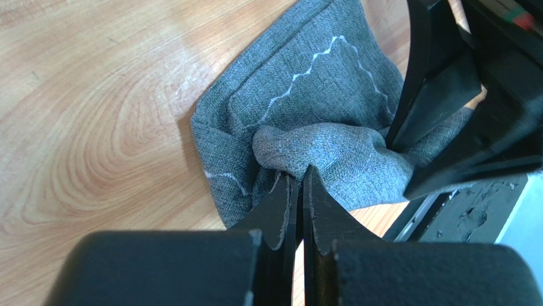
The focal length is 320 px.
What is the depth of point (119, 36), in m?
0.134
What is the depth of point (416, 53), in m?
0.171
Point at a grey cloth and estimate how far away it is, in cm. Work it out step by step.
Pixel: (295, 110)
Opposite edges: (243, 52), (380, 203)
Apparent span = √((380 - 243)² + (203 - 52)²) = 204 px
Actual span ≈ 11.2 cm
Distance = focal length × actual span / apparent span = 320 × 11.2 / 204 = 17.6 cm
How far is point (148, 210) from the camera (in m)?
0.147
